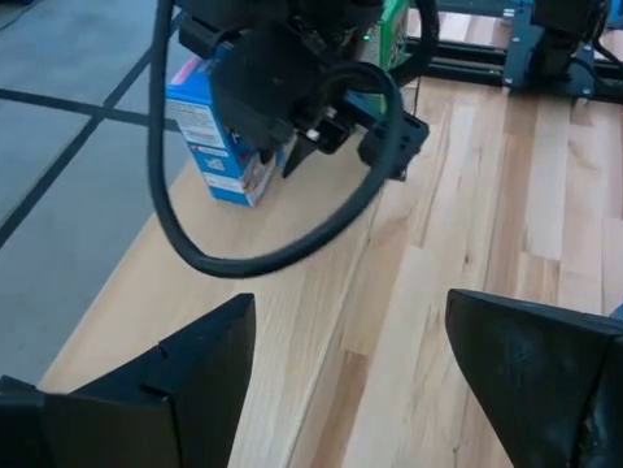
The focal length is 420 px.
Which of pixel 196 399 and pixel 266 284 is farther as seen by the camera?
pixel 266 284

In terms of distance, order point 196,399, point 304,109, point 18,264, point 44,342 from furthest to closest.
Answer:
1. point 18,264
2. point 44,342
3. point 304,109
4. point 196,399

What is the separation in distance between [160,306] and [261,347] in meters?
0.092

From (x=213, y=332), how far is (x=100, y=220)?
178.0 centimetres

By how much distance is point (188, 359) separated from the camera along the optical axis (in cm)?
6.9

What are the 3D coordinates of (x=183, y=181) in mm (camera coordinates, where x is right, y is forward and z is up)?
(-124, 407, 51)

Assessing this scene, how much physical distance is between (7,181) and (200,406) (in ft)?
7.278

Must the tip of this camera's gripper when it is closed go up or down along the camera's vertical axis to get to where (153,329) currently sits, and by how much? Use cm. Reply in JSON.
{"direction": "down", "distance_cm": 5.4}

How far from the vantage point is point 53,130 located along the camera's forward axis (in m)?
1.991

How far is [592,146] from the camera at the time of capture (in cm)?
58.0

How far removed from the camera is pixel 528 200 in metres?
0.538

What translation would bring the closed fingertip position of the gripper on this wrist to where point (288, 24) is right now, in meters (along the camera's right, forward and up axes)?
(-0.022, 0.125, 0.137)

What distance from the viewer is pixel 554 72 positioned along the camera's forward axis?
620 millimetres

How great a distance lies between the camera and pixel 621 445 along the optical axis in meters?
0.053

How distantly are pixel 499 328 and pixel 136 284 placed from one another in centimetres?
32.5

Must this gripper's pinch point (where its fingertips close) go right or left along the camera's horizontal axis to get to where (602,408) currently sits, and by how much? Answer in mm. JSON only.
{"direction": "right", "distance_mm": 29}

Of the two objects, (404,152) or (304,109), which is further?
(404,152)

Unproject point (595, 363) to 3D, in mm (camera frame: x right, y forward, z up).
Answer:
(41, 61, -19)

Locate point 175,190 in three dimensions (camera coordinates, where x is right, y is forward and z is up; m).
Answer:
(-0.130, 0.402, 0.042)

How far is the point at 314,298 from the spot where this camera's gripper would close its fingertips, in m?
0.222

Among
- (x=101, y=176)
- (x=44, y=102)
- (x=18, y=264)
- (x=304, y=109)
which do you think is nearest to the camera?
(x=304, y=109)

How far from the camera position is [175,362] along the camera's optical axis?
0.225 ft

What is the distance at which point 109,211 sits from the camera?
1681 millimetres

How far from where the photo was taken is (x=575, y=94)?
0.613 m

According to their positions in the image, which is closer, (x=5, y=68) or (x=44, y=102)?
(x=44, y=102)

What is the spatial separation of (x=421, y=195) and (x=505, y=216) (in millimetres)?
107

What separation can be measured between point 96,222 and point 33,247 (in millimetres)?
255
